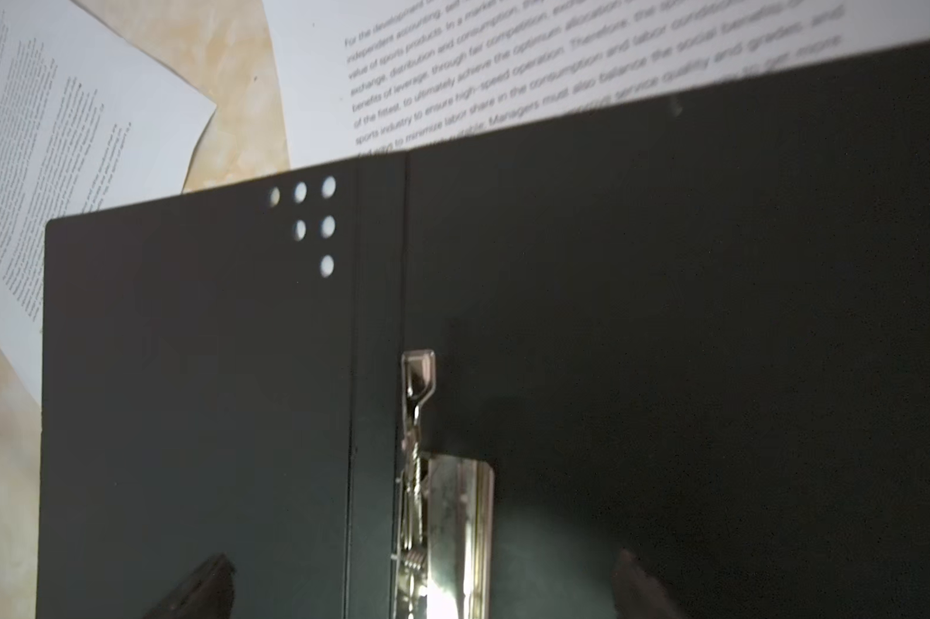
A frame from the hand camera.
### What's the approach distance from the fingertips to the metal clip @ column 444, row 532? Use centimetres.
~3 centimetres

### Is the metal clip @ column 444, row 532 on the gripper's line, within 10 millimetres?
no

